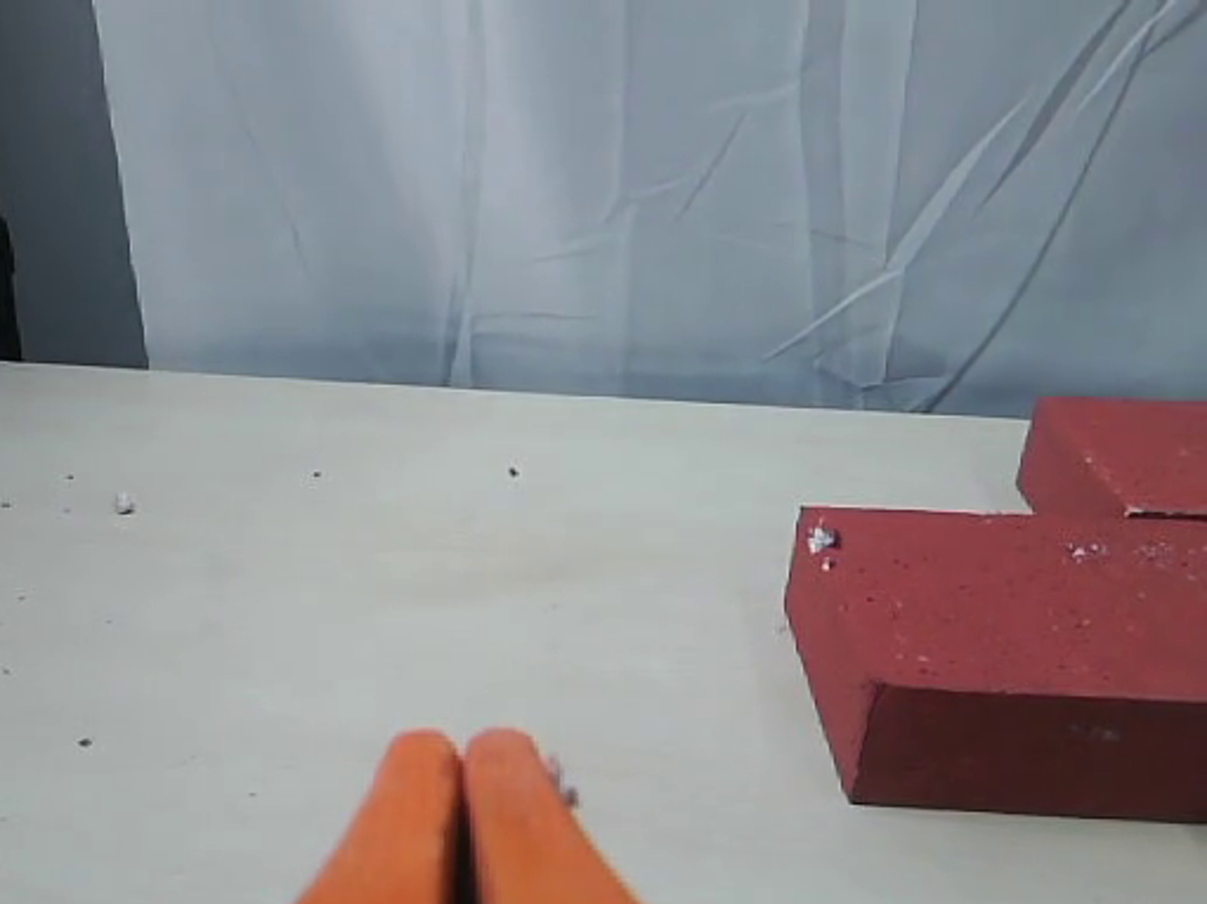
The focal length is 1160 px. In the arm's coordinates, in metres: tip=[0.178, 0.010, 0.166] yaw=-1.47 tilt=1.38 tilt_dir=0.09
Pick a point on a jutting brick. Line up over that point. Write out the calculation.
Jutting brick: pixel (1019, 652)
Spot straight below the gripper: below the picture
Gap right in the picture ≈ 0.192 m
Gap up in the picture ≈ 0.221 m
Picture right, in the arm's axes = (cos(yaw), sin(yaw)) = (cos(-1.47), sin(-1.47)) = (0.101, -0.995)
Picture up, in the arm's axes = (-sin(yaw), cos(yaw)) = (0.995, 0.101)
Move = gap right × picture right + gap up × picture up = 0.192 × (0.101, -0.995) + 0.221 × (0.995, 0.101) = (0.239, -0.169) m
Goal = tip + move = (0.178, 0.010) + (0.239, -0.169) = (0.417, -0.159) m
Length of the move = √(0.239² + (-0.169)²) = 0.293 m
Lined up before moving (within 0.02 m)? 0.293 ≥ 0.02, so no
